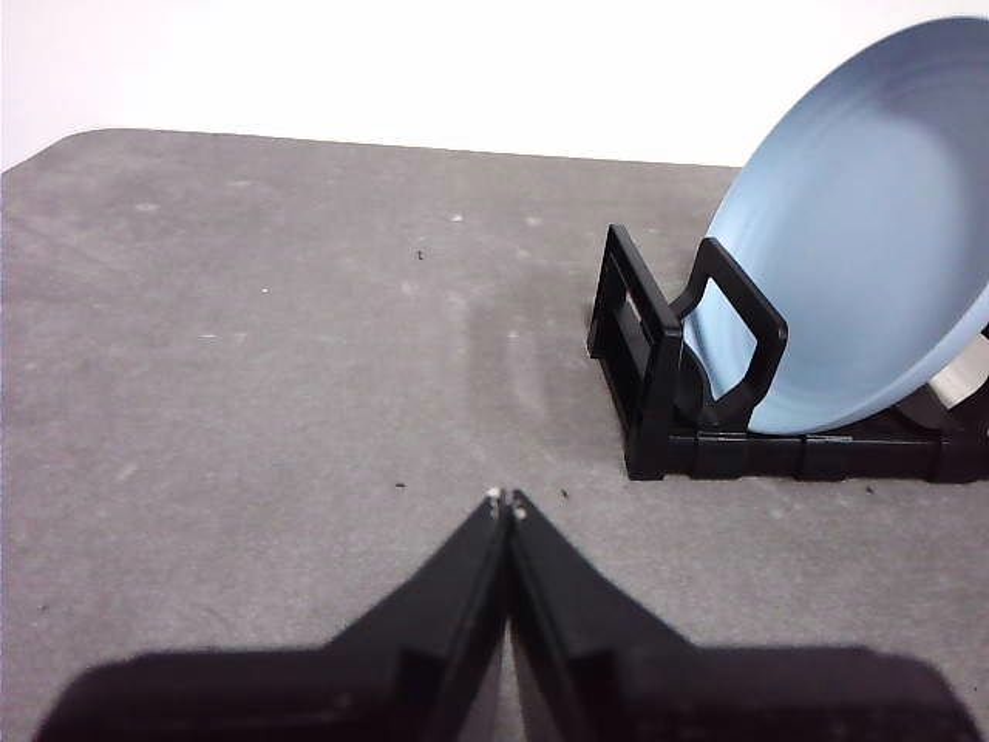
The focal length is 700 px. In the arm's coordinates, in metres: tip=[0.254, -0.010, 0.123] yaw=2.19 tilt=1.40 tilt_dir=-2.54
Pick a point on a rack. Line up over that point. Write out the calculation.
Rack: pixel (665, 371)
Going straight down, the gripper lands: below the image
Gap right in the image ~ 0.071 m
Gap up in the image ~ 0.151 m
Image right, in the arm's axes = (cos(yaw), sin(yaw)) = (cos(2.19), sin(2.19)) = (-0.580, 0.814)
Image up, in the arm's axes = (-sin(yaw), cos(yaw)) = (-0.814, -0.580)
Move = gap right * image right + gap up * image up = 0.071 * (-0.580, 0.814) + 0.151 * (-0.814, -0.580) = (-0.164, -0.030) m
Goal = tip + move = (0.254, -0.010) + (-0.164, -0.030) = (0.090, -0.040) m
Length of the move = sqrt((-0.164)**2 + (-0.030)**2) = 0.167 m
Lined up to begin with (within 0.02 m)? 0.167 >= 0.02, so no
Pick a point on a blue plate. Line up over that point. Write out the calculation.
Blue plate: pixel (856, 246)
Going straight down, the gripper lands: below the image
Gap right in the image ~ 0.172 m
Gap up in the image ~ 0.225 m
Image right, in the arm's axes = (cos(yaw), sin(yaw)) = (cos(2.19), sin(2.19)) = (-0.580, 0.814)
Image up, in the arm's axes = (-sin(yaw), cos(yaw)) = (-0.814, -0.580)
Move = gap right * image right + gap up * image up = 0.172 * (-0.580, 0.814) + 0.225 * (-0.814, -0.580) = (-0.283, 0.010) m
Goal = tip + move = (0.254, -0.010) + (-0.283, 0.010) = (-0.029, 0.000) m
Length of the move = sqrt((-0.283)**2 + 0.010**2) = 0.283 m
Lined up to begin with (within 0.02 m)? 0.283 >= 0.02, so no
